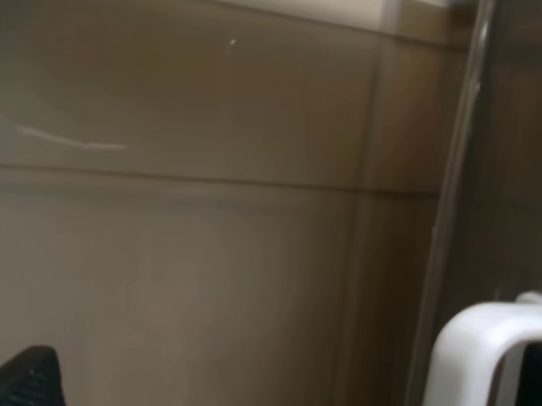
Q: depth from camera for the spot at [392, 215]
No need to be exact. Use a full sentence.
A: The camera is separated from the spot at [392, 215] by 26 centimeters.
Q: depth of the brown drawer wall seen at [208, 218]
No need to be exact. Use a full sentence.
A: The brown drawer wall seen at [208, 218] has a depth from the camera of 23 centimeters.
Q: Nearer to camera: the spot at [268, 195], or the spot at [29, 68]? Use a full sentence.
A: Of the two, the spot at [268, 195] and the spot at [29, 68], the one nearest the camera is the spot at [29, 68].
Q: Quick one: depth of the spot at [122, 130]? No need to be exact. Use a full sentence.
A: The spot at [122, 130] is at a depth of 21 centimeters.
